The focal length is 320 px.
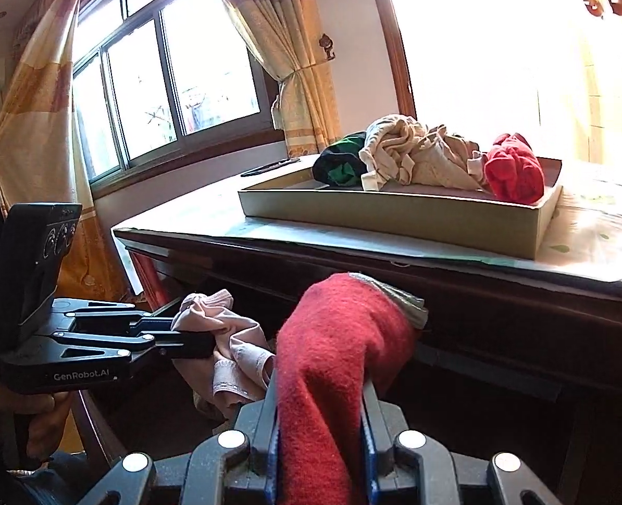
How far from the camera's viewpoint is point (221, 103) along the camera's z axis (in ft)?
4.92

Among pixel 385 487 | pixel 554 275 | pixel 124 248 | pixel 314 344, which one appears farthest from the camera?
pixel 124 248

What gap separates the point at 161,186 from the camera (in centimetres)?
162.6

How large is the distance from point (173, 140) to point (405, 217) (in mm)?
1790

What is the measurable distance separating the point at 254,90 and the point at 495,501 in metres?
1.59

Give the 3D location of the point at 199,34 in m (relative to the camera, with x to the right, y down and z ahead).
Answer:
(-0.589, -1.188, 1.343)

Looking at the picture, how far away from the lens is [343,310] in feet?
0.36

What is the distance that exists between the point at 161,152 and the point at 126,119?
422 millimetres

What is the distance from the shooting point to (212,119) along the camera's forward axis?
60.97 inches

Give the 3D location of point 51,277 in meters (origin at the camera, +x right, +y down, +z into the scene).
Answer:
(-0.175, 0.010, 0.163)

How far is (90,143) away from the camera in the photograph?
72.57 inches

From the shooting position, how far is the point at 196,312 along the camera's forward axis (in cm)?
19.7

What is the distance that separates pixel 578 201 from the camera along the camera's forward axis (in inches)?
9.20

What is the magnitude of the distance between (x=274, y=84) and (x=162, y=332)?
53.80 inches

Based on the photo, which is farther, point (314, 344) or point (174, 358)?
point (174, 358)

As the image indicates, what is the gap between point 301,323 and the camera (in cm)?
11.0

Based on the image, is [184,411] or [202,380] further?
[184,411]

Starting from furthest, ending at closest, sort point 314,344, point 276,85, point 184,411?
1. point 276,85
2. point 184,411
3. point 314,344

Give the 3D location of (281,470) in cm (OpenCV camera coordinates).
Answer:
(-0.8, 5.4, 6.6)

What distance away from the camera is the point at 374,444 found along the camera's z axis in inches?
2.54

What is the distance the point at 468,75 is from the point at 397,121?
116.4 centimetres

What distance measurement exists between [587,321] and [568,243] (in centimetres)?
7.6

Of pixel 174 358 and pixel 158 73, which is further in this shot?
pixel 158 73
